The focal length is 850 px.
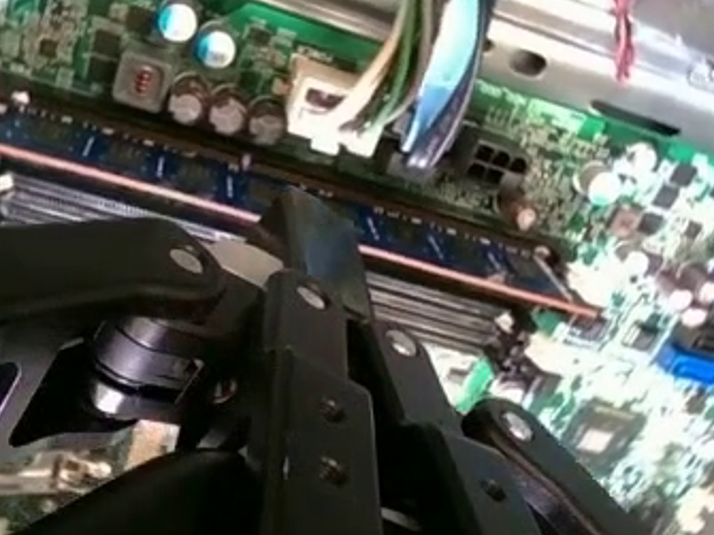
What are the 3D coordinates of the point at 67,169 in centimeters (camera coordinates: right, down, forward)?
(-5.7, -1.9, 16.2)

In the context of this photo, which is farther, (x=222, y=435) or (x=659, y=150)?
(x=659, y=150)

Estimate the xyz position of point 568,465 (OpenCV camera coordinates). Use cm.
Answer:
(2.8, 2.7, 11.6)

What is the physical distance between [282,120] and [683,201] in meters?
0.106

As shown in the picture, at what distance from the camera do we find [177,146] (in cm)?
18.0

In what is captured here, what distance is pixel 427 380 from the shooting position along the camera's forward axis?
0.122 metres

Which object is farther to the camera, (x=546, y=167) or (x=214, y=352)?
(x=546, y=167)

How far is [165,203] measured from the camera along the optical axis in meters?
0.168

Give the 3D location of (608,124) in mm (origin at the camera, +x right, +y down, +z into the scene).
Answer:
(59, -34, 208)

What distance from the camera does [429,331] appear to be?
0.221 meters

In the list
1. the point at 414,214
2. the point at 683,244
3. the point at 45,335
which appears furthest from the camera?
the point at 683,244

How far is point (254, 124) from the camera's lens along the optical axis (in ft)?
0.593

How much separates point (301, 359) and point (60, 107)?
0.108m

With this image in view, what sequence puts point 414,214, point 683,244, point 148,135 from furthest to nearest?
point 683,244 → point 414,214 → point 148,135

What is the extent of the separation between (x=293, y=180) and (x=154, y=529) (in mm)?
125

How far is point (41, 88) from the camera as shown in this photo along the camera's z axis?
0.180m

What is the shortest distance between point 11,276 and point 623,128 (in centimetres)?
16.2

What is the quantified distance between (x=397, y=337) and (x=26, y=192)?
0.102 metres

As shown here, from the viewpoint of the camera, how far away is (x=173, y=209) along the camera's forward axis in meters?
0.178

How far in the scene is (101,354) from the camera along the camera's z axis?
10.2 cm

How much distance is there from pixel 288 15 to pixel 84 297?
0.114 meters

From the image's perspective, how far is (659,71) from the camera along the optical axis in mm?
213

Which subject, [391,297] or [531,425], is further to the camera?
[391,297]
